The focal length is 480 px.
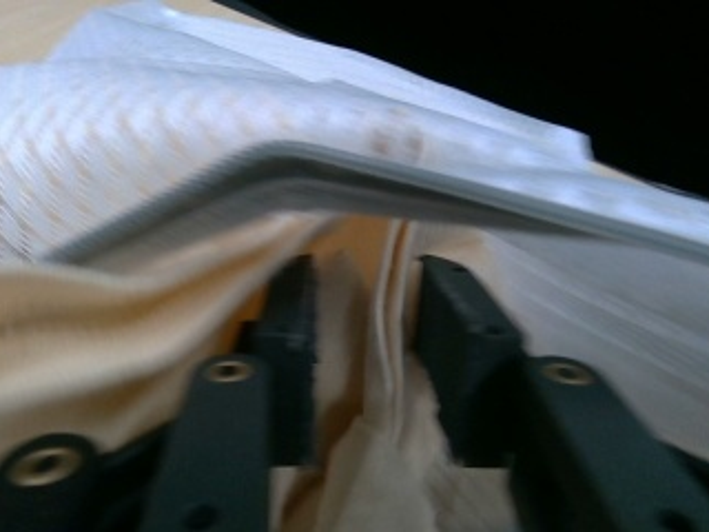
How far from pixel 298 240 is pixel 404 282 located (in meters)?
0.03

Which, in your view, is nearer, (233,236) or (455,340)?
(455,340)

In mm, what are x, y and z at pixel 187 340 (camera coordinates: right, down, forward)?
(-33, 14, 92)

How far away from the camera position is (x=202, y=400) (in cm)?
6.0

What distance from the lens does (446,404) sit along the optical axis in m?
0.08

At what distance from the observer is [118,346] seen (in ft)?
0.29

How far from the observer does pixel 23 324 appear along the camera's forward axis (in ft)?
0.29

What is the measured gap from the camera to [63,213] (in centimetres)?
10.0

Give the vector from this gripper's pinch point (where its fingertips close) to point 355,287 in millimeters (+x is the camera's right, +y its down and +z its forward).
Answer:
(-3, -2, 9)

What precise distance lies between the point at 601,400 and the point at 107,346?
83 millimetres

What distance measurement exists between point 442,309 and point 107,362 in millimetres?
63

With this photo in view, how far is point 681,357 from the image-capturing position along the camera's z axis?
190 mm

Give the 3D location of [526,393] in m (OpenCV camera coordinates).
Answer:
(0.023, 0.017, 0.067)

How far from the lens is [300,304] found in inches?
3.27

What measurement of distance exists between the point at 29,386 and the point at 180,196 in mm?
45

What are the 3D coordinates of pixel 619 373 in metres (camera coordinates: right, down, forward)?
(0.102, 0.041, 0.190)

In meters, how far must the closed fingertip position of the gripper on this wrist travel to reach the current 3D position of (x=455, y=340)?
0.04

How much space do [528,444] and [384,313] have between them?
0.06m

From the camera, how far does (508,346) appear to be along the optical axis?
0.240 ft

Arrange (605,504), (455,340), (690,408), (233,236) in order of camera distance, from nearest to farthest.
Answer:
(605,504)
(455,340)
(233,236)
(690,408)

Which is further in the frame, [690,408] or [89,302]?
[690,408]

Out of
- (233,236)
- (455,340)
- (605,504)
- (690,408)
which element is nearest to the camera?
(605,504)

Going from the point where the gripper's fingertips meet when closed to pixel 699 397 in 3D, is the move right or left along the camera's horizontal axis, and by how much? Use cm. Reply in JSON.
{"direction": "right", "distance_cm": 12.6}

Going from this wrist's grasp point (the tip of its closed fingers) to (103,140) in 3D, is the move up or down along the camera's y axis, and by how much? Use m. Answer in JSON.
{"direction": "up", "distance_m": 0.036}

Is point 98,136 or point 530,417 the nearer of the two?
point 530,417

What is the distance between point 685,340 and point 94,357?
0.20m

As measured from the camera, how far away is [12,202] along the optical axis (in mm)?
97
